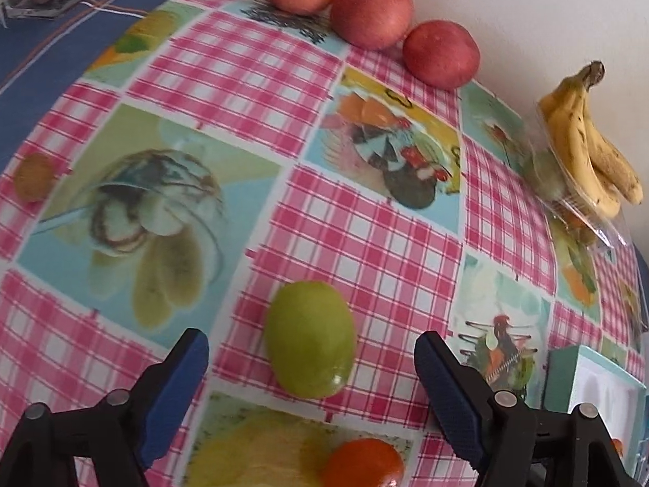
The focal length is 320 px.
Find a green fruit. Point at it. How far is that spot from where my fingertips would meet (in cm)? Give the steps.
Where the fingertips would meet: pixel (307, 328), depth: about 13.1 cm
Green fruit: pixel (310, 339), depth: about 11.7 cm
Ahead = object depth - fingertip depth = 11.7 - 13.1 = -1.4 cm
Right of the fingertips: about 0.1 cm
Down from the fingertips: about 0.1 cm
Distance = sqrt(ahead^2 + right^2 + down^2) = sqrt((-1.4)^2 + 0.1^2 + 0.1^2) = 1.4 cm
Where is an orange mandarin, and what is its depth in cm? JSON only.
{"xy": [363, 476], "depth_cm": 10.5}
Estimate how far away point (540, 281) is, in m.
0.215
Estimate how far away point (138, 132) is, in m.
0.157
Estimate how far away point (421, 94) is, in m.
0.259
